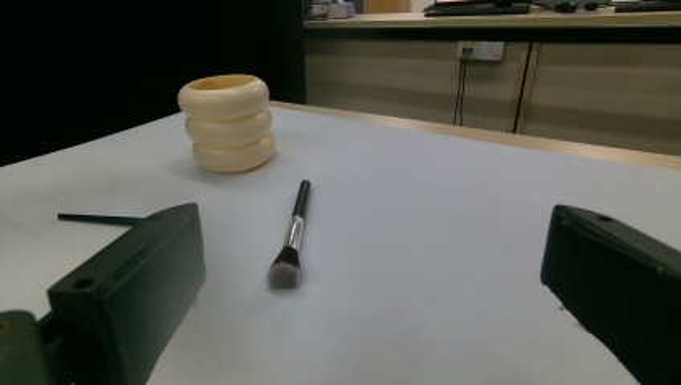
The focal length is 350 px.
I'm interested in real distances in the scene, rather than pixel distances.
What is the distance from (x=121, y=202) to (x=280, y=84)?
3.771ft

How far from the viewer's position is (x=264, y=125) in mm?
411

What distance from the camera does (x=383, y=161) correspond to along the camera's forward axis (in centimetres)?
42.2

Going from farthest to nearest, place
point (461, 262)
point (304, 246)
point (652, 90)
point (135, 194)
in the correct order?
point (652, 90), point (135, 194), point (304, 246), point (461, 262)

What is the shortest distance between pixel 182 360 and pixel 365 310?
11.3cm

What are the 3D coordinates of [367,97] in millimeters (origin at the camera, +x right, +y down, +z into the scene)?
(132, -468, 1725)

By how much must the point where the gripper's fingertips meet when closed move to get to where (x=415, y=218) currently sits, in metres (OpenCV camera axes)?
(0.058, 0.018, 0.200)

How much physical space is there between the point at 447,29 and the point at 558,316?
3.509 feet

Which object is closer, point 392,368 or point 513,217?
point 392,368

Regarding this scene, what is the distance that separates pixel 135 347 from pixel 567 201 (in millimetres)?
358

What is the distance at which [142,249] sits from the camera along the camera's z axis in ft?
0.216

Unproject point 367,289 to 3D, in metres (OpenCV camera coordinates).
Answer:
(0.018, 0.068, 0.242)

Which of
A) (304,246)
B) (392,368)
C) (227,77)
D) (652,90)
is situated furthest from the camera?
(652,90)

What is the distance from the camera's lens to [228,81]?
438 mm

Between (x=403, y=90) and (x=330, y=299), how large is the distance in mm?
1512

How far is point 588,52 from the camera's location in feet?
4.043

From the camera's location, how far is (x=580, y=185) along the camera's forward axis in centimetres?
34.6

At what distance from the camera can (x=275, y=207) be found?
1.126 ft

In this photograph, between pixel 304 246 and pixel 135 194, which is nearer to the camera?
pixel 304 246

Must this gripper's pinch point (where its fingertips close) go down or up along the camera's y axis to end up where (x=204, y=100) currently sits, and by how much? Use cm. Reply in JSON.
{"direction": "up", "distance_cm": 10.3}

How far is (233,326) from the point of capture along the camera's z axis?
22.1 cm

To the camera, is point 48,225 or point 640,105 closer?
point 48,225

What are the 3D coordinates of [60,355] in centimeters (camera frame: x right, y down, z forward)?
(-4.3, 2.5, 5.3)

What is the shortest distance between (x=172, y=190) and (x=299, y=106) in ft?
1.283

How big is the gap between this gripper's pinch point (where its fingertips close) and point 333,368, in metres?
0.122

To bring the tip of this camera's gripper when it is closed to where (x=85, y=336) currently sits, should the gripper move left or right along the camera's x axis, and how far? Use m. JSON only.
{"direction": "left", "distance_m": 0.049}

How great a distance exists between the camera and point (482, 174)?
1.246 feet
